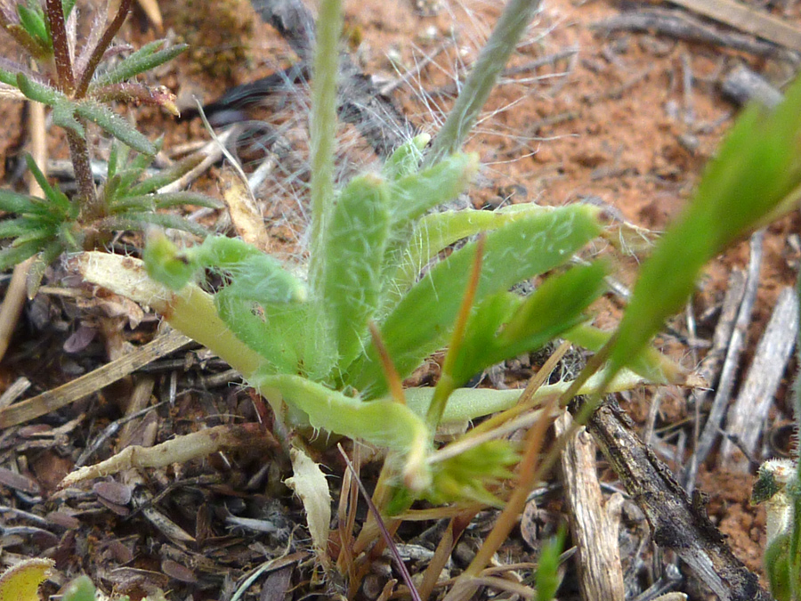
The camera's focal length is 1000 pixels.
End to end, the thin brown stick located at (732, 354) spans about 0.027 m.
